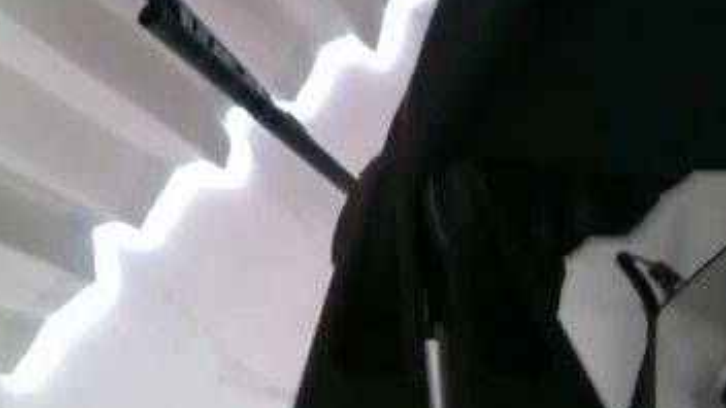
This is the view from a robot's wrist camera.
**Can you see whether point (100, 71) or point (221, 299) is farther from the camera?
A) point (221, 299) B) point (100, 71)**
A) point (221, 299)

**How far is point (161, 248) from me, looking through this camera?
A) 1.35 m B) 0.84 m C) 2.17 m**
A) 1.35 m

**Compute the depth of point (190, 85) in camera coordinates.
A) 2.07 m B) 1.28 m**
B) 1.28 m

**How far is point (38, 361) from point (203, 384)?
A) 1.47 m B) 0.76 m C) 0.39 m D) 0.20 m**
C) 0.39 m

**Estimate the distance from the camera to point (38, 361).
A) 2.67 m B) 1.37 m C) 10.16 m D) 5.21 m**
B) 1.37 m

**Depth to point (374, 77), please.
A) 2.42 m B) 0.40 m C) 0.73 m D) 1.33 m**
D) 1.33 m

